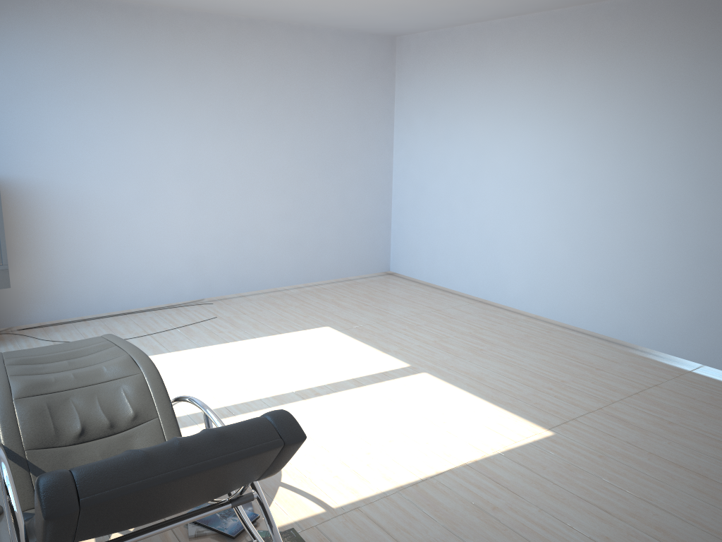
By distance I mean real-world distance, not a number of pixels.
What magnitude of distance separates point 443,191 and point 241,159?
230cm

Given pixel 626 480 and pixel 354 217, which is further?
pixel 354 217

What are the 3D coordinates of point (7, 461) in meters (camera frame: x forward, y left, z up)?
(2.21, 1.25, -0.67)

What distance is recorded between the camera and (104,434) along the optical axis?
276 cm

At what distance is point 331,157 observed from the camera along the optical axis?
732cm

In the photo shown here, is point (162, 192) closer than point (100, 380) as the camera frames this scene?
No

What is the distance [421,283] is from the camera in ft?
25.2

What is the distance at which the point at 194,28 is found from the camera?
6.12 m

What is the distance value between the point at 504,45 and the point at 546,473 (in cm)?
440

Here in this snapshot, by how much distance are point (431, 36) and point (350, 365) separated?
409 cm

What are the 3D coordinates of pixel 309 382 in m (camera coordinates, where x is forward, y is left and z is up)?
(4.64, 0.38, -0.82)

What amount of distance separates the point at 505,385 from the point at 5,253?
416 centimetres

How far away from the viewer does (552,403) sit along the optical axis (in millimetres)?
4350

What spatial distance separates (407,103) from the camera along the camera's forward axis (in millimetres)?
7520

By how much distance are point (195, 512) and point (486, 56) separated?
18.1ft

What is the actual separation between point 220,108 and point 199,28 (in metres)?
0.78

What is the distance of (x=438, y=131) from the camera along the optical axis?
7155 millimetres

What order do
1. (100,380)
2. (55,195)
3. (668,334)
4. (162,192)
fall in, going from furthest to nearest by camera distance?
(162,192) → (55,195) → (668,334) → (100,380)

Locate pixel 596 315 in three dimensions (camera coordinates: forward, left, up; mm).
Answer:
(5753, -2164, -405)

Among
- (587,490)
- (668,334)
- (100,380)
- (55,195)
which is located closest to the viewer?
(100,380)

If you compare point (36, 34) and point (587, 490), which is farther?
point (36, 34)

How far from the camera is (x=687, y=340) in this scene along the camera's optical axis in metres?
5.09

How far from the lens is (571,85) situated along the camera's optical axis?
5689 millimetres
